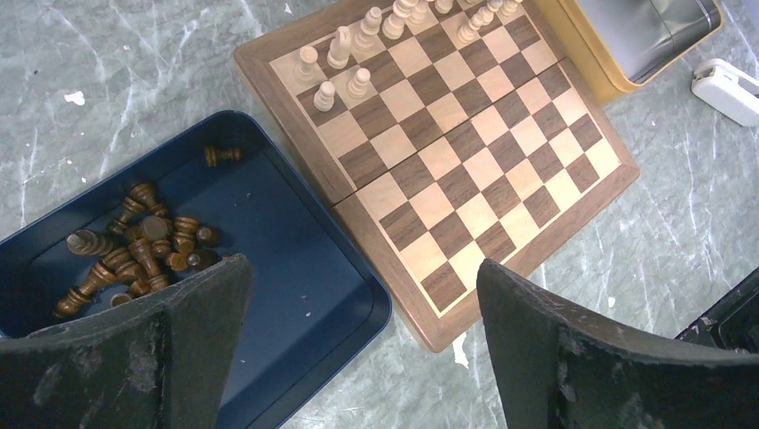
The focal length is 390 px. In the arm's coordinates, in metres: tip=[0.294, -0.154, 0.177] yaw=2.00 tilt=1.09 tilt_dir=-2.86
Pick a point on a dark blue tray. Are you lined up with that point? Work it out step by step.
Dark blue tray: at (319, 301)
Going straight down, the gripper lands at: (312, 274)
Gap right in the image ≈ 0.007 m
Gap up in the image ≈ -0.021 m
Image right, in the arm's axes = (cos(yaw), sin(yaw)) = (cos(2.00), sin(2.00)) = (-0.416, 0.909)
Image up, in the arm's axes = (-sin(yaw), cos(yaw)) = (-0.909, -0.416)
Move = gap right × image right + gap up × image up = 0.007 × (-0.416, 0.909) + (-0.021) × (-0.909, -0.416) = (0.016, 0.015) m
Goal = tip + move = (0.294, -0.154) + (0.016, 0.015) = (0.310, -0.139) m
Length of the move = √(0.016² + 0.015²) = 0.022 m
Lined up (within 0.02 m)? 0.022 ≥ 0.02, so no
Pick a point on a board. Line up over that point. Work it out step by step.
Board: at (475, 161)
Going straight down, the gripper lands at: (312, 274)
Gap right in the image ≈ 0.135 m
Gap up in the image ≈ 0.101 m
Image right, in the arm's axes = (cos(yaw), sin(yaw)) = (cos(2.00), sin(2.00)) = (-0.416, 0.909)
Image up, in the arm's axes = (-sin(yaw), cos(yaw)) = (-0.909, -0.416)
Move = gap right × image right + gap up × image up = 0.135 × (-0.416, 0.909) + 0.101 × (-0.909, -0.416) = (-0.148, 0.081) m
Goal = tip + move = (0.294, -0.154) + (-0.148, 0.081) = (0.146, -0.073) m
Length of the move = √((-0.148)² + 0.081²) = 0.169 m
Lined up already (within 0.02 m)? 0.169 ≥ 0.02, so no
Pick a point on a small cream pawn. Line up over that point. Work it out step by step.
Small cream pawn: at (325, 94)
Going straight down, the gripper lands at: (312, 274)
Gap right in the image ≈ -0.002 m
Gap up in the image ≈ 0.131 m
Image right, in the arm's axes = (cos(yaw), sin(yaw)) = (cos(2.00), sin(2.00)) = (-0.416, 0.909)
Image up, in the arm's axes = (-sin(yaw), cos(yaw)) = (-0.909, -0.416)
Move = gap right × image right + gap up × image up = -0.002 × (-0.416, 0.909) + 0.131 × (-0.909, -0.416) = (-0.118, -0.056) m
Goal = tip + move = (0.294, -0.154) + (-0.118, -0.056) = (0.176, -0.210) m
Length of the move = √((-0.118)² + (-0.056)²) = 0.131 m
Lined up already (within 0.02 m)? 0.131 ≥ 0.02, so no
